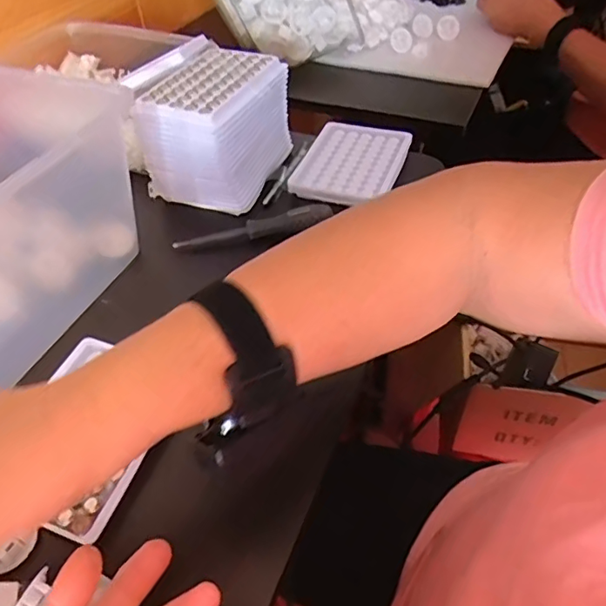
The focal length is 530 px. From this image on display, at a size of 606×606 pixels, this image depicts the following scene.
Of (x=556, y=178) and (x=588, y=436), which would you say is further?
(x=556, y=178)

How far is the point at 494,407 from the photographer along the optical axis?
596 mm

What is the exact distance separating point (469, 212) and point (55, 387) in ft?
0.718

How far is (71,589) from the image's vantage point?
0.814ft

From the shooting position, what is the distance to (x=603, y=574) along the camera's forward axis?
0.208m

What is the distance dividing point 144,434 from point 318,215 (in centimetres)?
30.2

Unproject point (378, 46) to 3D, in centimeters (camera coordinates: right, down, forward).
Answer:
(10.2, -34.7, 71.7)

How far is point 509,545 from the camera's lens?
0.259 m

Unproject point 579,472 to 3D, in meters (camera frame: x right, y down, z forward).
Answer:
(0.126, 0.077, 0.241)

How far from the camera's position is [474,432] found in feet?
2.114

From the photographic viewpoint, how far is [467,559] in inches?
11.84

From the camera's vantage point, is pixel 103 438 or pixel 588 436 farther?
pixel 588 436

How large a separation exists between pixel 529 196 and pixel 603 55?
1.649 ft

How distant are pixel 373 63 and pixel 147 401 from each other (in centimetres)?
64.6

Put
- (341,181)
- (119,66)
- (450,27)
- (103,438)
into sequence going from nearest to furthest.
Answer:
(103,438) → (341,181) → (119,66) → (450,27)

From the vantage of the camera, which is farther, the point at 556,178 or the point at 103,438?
the point at 556,178

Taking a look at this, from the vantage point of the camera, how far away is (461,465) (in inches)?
20.63

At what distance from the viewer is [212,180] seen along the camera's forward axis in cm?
48.9

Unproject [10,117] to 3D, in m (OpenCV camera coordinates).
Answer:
(-0.259, -0.163, 0.468)

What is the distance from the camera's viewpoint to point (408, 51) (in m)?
0.706

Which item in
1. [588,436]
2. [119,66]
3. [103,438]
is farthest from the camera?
[119,66]

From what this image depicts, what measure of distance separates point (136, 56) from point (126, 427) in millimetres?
563
